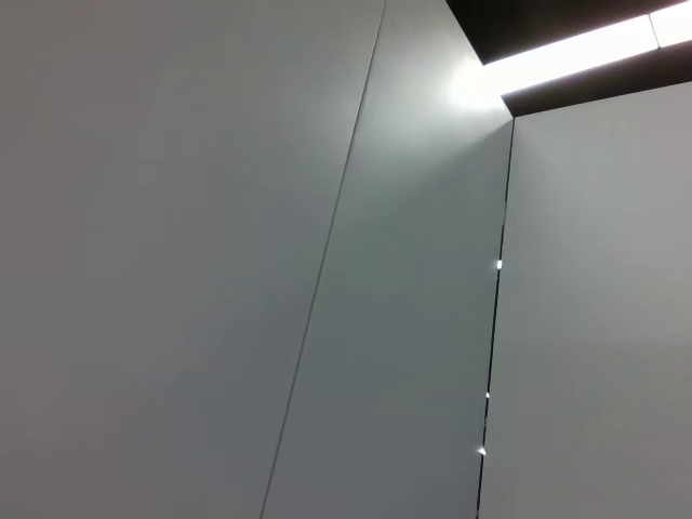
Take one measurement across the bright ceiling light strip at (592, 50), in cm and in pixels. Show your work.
True size ≈ 13.7 cm
Opposite edges: (587, 32), (597, 66)
Size in the image = √((597 - 587)² + (66 - 32)²) = 35 px
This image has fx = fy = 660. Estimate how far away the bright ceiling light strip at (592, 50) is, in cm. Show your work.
Distance from the camera = focal length × true size / size in the image = 660 × 13.7 / 35 = 258.3 cm
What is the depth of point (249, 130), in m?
0.57
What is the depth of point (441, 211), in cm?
89.9
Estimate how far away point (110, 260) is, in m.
0.45
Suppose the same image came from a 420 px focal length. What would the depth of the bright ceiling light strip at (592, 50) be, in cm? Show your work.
Distance from the camera = focal length × true size / size in the image = 420 × 13.7 / 35 = 164.4 cm
